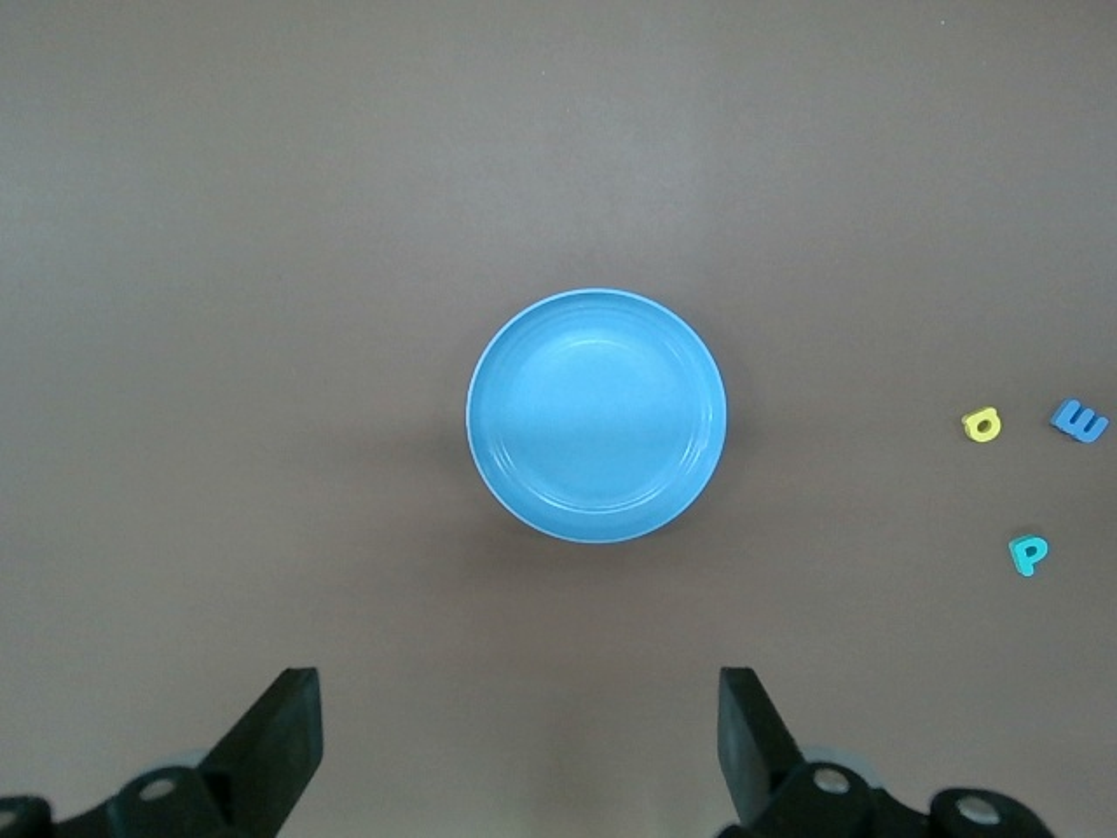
Question: Please work out how wide the blue plate @ [596, 409] is. No need to be exact.
Answer: 20 cm

